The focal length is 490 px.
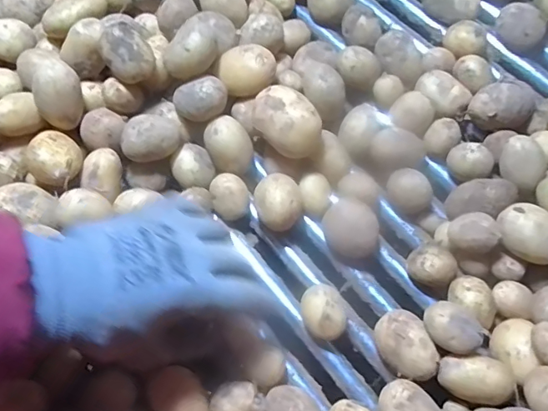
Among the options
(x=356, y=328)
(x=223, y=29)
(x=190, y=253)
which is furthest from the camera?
(x=223, y=29)

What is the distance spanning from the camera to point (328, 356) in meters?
0.380

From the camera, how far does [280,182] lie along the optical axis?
40.3 cm

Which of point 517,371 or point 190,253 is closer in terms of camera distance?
point 190,253

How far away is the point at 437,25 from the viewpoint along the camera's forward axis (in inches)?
21.01

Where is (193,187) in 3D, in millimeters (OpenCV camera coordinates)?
(-68, -16, 422)

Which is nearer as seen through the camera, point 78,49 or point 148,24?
point 78,49

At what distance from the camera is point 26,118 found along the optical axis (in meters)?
0.415

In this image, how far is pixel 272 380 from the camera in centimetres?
36.1

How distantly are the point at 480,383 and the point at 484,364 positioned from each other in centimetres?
1.4

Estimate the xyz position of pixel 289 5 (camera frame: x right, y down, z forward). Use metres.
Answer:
(0.016, -0.211, 0.521)

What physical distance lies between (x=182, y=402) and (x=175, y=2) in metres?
0.349

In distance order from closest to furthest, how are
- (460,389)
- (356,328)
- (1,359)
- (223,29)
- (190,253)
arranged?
1. (1,359)
2. (190,253)
3. (460,389)
4. (356,328)
5. (223,29)

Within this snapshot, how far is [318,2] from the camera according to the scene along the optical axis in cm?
51.2

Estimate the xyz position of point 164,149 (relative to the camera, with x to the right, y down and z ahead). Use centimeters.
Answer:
(-9.1, -4.7, 41.2)

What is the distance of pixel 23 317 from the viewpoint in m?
0.238

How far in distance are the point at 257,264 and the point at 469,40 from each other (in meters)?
0.291

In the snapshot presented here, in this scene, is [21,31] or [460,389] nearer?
[460,389]

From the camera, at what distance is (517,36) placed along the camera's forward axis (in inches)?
19.04

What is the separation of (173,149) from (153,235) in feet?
0.454

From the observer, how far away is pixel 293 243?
0.428 metres

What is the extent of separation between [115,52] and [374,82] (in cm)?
23.0

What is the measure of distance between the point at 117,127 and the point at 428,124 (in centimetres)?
27.5
